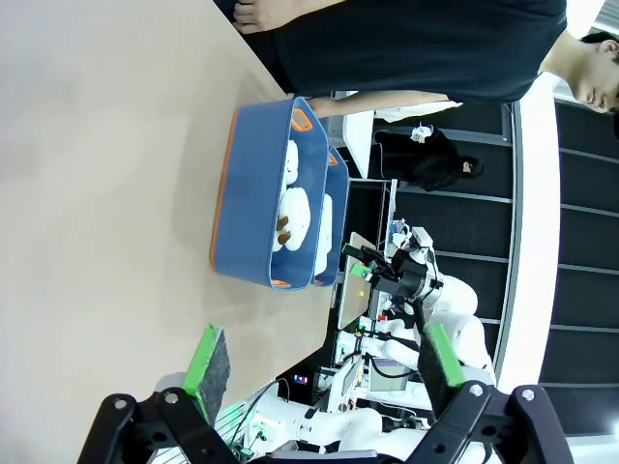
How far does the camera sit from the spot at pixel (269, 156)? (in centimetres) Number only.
45.2
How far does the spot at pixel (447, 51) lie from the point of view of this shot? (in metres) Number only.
0.598
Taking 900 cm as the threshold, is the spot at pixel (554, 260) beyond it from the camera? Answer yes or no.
no
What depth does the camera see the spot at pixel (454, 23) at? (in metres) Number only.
0.548
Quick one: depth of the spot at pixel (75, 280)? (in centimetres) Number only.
26.3
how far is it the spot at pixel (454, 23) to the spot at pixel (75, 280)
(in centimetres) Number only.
72.3
